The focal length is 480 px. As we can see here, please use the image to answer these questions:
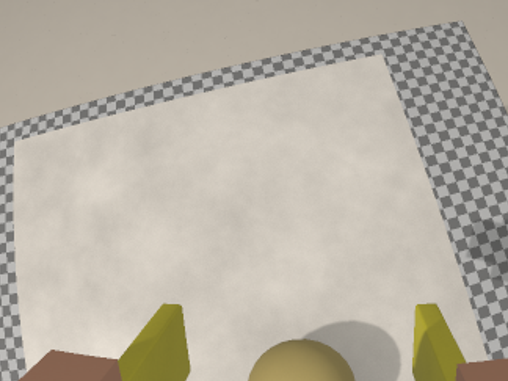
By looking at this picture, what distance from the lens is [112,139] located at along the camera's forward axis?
39.0 cm

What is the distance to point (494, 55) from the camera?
1.329 metres

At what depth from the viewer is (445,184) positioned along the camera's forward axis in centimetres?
34.2

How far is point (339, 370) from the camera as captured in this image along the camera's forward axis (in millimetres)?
260

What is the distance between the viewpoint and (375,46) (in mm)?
390

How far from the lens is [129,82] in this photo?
57.19 inches

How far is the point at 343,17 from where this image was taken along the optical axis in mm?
1438

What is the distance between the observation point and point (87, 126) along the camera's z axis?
1.306 feet

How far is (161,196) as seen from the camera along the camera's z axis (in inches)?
14.48
